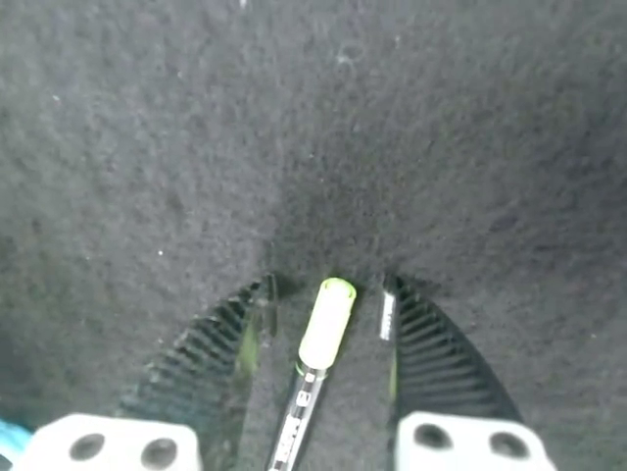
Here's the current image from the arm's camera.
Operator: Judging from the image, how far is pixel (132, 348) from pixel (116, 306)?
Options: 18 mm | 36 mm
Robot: 18 mm
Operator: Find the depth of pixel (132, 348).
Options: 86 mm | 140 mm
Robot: 140 mm
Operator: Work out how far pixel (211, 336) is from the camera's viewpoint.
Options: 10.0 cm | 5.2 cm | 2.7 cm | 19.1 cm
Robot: 10.0 cm
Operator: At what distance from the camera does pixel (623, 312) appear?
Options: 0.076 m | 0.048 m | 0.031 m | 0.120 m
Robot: 0.120 m
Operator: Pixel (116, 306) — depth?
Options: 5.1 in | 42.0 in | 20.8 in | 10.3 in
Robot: 5.1 in
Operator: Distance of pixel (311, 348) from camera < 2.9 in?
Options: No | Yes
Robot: No
